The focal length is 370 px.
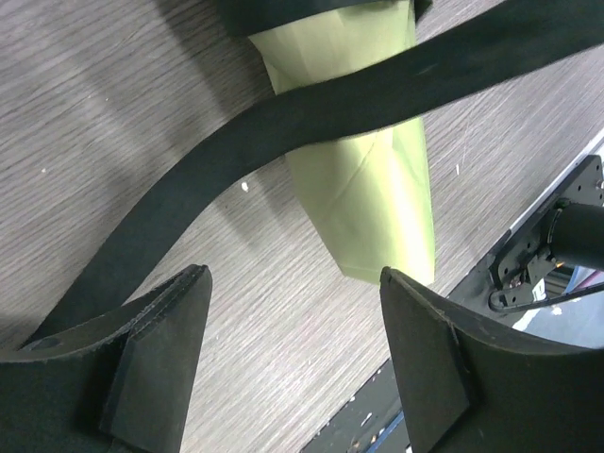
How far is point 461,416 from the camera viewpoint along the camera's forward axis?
0.08 metres

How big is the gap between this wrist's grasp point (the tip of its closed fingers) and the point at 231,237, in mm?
77

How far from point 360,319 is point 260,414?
0.321 feet

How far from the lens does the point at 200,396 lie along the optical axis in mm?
225

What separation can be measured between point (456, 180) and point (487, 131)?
0.177ft

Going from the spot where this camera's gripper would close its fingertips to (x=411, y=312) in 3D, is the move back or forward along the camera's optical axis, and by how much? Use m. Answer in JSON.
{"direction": "back", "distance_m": 0.040}

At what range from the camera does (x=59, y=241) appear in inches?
6.76

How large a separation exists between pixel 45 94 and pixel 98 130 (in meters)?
0.02

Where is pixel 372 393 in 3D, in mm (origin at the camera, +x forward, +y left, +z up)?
(305, -57, -136)

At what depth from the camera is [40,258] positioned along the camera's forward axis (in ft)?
0.55

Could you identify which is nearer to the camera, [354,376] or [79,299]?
[79,299]

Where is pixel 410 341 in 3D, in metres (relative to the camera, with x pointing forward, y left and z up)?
(0.111, -0.032, -0.034)

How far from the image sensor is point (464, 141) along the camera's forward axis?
11.91 inches

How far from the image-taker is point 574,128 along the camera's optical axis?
1.273ft

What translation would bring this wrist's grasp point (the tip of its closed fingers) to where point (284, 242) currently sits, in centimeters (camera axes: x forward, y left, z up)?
(8.5, 0.8, 1.0)

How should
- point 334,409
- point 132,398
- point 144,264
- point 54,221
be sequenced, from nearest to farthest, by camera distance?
1. point 132,398
2. point 54,221
3. point 144,264
4. point 334,409

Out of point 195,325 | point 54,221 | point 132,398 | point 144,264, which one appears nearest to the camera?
point 132,398

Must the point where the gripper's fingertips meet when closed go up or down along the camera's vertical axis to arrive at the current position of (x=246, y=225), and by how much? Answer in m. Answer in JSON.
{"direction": "up", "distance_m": 0.020}

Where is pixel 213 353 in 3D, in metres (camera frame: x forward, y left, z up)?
(0.224, 0.054, -0.076)

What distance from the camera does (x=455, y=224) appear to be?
317 mm

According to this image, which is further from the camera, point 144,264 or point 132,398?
point 144,264

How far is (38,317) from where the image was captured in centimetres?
17.3

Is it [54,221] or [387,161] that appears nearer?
[387,161]

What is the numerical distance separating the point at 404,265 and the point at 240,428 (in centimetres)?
16.9

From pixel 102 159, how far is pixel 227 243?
0.254 feet

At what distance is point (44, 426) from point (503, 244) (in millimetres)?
386

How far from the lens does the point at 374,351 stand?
0.30 meters
